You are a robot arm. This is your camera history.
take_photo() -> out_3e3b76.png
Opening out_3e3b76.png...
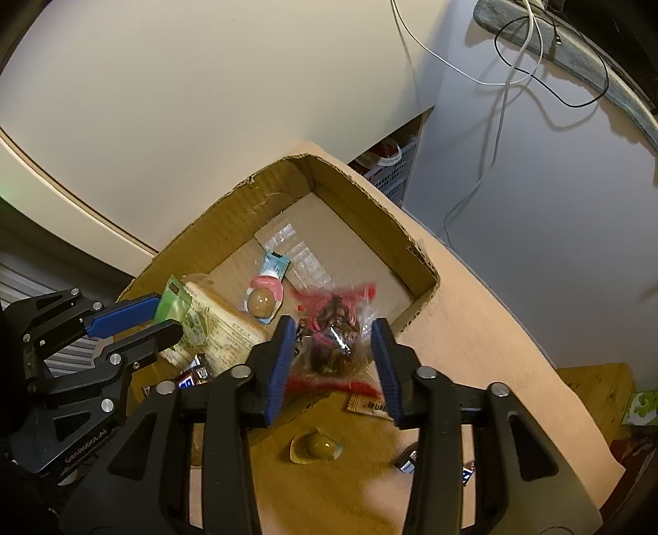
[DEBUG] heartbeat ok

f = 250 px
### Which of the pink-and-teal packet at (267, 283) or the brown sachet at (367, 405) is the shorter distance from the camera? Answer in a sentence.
Between the brown sachet at (367, 405) and the pink-and-teal packet at (267, 283), the nearer to the camera turns out to be the brown sachet.

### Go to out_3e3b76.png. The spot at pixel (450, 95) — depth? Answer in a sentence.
The spot at pixel (450, 95) sits 434mm from the camera.

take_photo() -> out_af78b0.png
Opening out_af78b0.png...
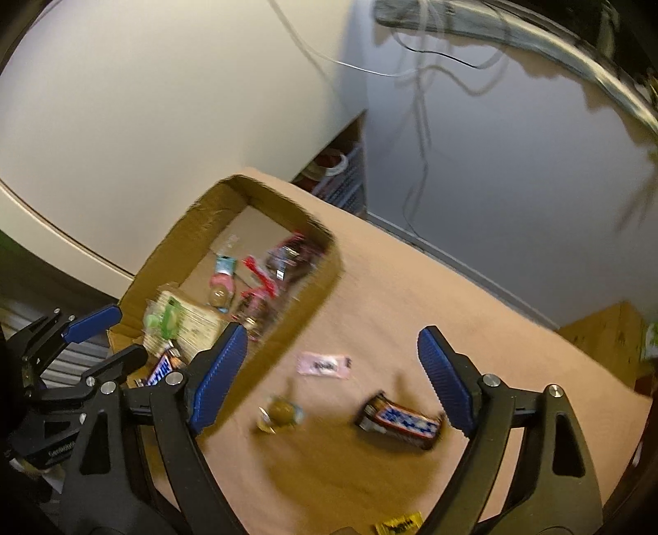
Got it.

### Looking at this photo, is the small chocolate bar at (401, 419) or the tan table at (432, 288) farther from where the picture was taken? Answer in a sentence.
Depth comparison of the small chocolate bar at (401, 419) and the tan table at (432, 288): the farther is the tan table.

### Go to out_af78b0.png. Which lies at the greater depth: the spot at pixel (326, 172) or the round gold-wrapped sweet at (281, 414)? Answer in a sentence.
Between the spot at pixel (326, 172) and the round gold-wrapped sweet at (281, 414), the more distant from the lens is the spot at pixel (326, 172).

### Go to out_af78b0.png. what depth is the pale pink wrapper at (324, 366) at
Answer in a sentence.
Looking through the camera, the pale pink wrapper at (324, 366) is about 222mm away.

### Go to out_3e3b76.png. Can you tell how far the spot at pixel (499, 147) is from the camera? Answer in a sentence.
Seen from the camera, the spot at pixel (499, 147) lies at a depth of 428mm.

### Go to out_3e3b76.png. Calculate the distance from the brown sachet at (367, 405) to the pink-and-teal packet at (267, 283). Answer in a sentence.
Measured point to point, the brown sachet at (367, 405) and the pink-and-teal packet at (267, 283) are 137mm apart.

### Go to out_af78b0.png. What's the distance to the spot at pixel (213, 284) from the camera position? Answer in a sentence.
The camera is separated from the spot at pixel (213, 284) by 263mm.

